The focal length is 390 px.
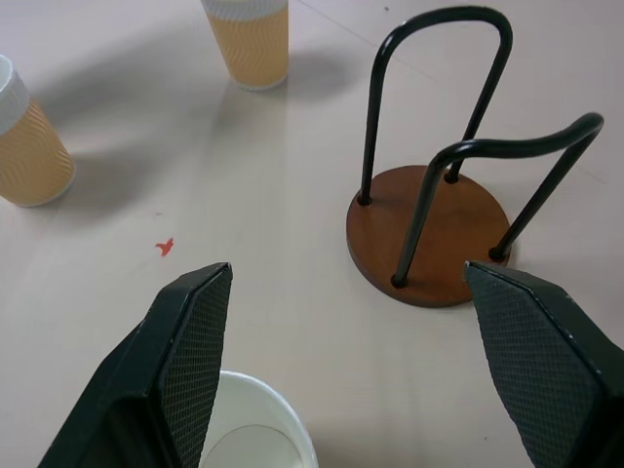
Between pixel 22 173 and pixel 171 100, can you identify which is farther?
pixel 171 100

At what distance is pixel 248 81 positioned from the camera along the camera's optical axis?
33.9cm

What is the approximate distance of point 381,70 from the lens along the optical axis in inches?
6.91

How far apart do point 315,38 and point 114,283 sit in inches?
11.85

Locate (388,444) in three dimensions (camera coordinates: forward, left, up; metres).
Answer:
(0.196, -0.042, -0.108)

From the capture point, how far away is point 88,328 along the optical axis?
238mm

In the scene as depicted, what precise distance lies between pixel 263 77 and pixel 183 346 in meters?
0.31

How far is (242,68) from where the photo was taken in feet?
1.07

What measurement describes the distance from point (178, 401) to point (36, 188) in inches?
11.09

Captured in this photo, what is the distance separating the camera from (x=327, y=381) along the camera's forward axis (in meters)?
0.21

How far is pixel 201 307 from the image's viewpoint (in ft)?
0.25

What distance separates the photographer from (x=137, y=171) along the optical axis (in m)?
0.30

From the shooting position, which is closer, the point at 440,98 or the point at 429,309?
the point at 429,309

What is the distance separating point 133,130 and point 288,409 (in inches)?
11.01

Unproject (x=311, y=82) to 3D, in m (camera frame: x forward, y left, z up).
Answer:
(0.353, -0.004, 0.140)

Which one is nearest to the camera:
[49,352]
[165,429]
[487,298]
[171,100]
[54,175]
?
[165,429]

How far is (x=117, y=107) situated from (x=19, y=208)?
119 mm

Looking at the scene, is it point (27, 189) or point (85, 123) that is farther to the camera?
point (85, 123)

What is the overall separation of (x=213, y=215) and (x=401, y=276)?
139 millimetres

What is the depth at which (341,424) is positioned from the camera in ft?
0.66

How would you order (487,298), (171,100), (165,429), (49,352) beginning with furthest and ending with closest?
(171,100) > (49,352) > (487,298) > (165,429)

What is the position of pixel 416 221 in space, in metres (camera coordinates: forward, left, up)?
(0.176, -0.050, 0.006)

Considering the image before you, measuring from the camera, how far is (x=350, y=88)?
0.35 meters
